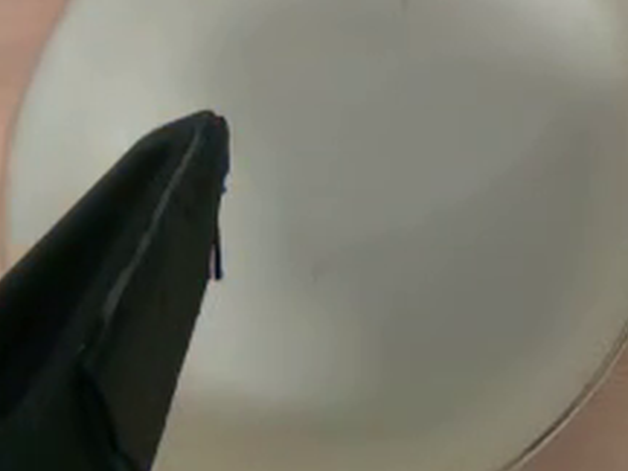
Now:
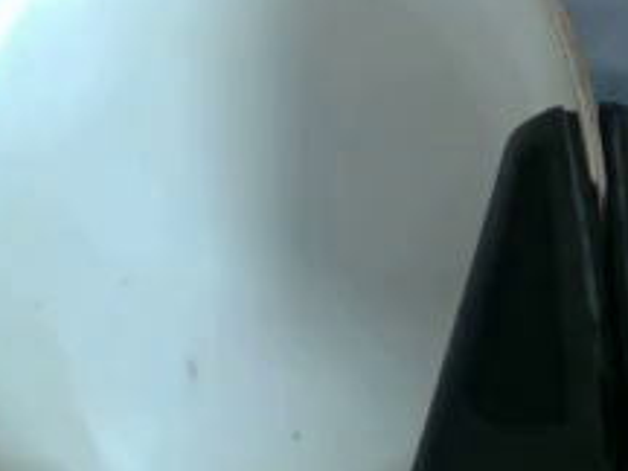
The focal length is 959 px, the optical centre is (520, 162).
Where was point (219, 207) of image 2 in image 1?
out of view
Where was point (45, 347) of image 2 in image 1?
out of view
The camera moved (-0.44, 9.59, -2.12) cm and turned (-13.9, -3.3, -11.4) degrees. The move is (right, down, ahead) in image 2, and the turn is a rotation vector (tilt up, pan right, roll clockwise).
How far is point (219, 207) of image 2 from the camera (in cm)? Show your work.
Match in image 1: out of view, so can't triangulate
Depth ≈ 18.5 cm
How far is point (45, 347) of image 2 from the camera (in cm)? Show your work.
Match in image 1: out of view, so can't triangulate
Depth ≈ 18.7 cm
